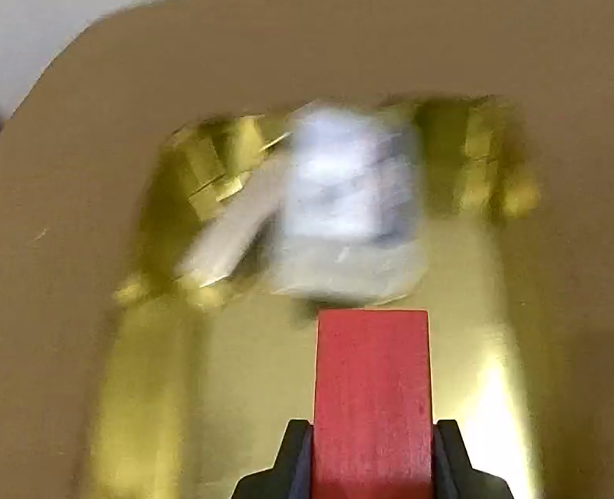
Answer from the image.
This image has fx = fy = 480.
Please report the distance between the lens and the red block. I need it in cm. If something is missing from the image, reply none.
10.4

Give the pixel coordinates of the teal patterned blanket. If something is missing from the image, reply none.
none

